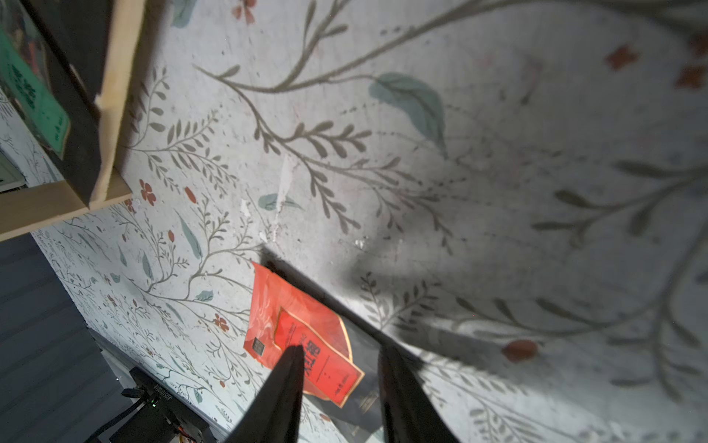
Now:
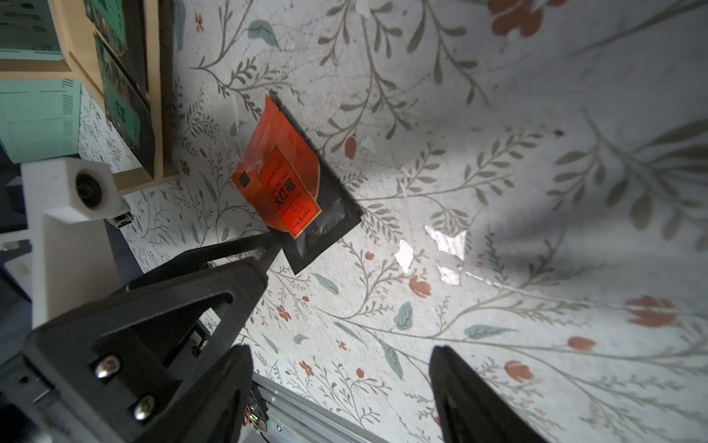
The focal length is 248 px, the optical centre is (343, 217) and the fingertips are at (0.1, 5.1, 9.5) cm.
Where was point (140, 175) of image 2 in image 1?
[64, 197]
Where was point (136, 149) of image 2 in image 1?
[58, 157]
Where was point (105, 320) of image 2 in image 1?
out of view
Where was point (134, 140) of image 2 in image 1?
[52, 141]
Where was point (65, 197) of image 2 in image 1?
out of view
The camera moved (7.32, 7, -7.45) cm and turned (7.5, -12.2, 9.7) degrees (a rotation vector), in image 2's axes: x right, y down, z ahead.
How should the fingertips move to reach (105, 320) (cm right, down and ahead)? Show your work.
Match in image 1: out of view, so can't triangulate
Depth by eye ≈ 10.1 cm
Right of the camera ≈ -9.7 cm
Down from the camera ≈ 3.9 cm
From the fingertips = (right, down, depth) − fingertips = (-9.7, 3.9, 10.1) − (0.1, 5.1, 9.5) = (-9.8, -1.2, 0.6) cm
Between the fingers? no
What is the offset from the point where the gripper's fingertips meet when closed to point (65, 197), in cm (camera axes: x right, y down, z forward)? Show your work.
Match in image 1: out of view, so can't triangulate
Depth by eye ≈ 13.0 cm
Right of the camera ≈ -14.5 cm
Down from the camera ≈ -0.9 cm
From the fingertips = (right, down, depth) − fingertips = (-14.5, -0.9, 13.0) − (0.1, 5.1, 9.5) = (-14.6, -6.0, 3.5) cm
Between the fingers? no
